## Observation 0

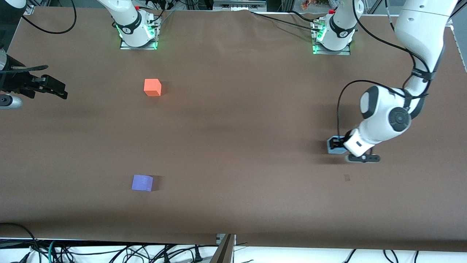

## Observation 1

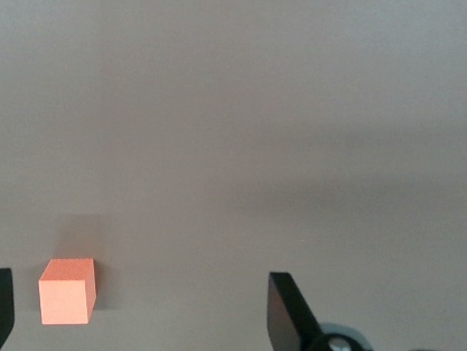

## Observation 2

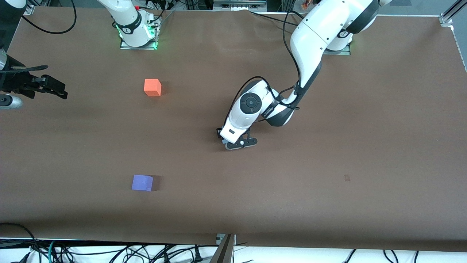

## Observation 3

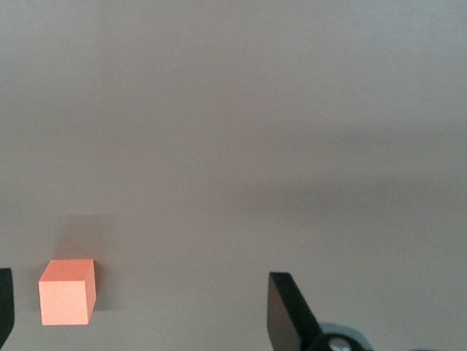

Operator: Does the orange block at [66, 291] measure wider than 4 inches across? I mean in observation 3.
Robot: no
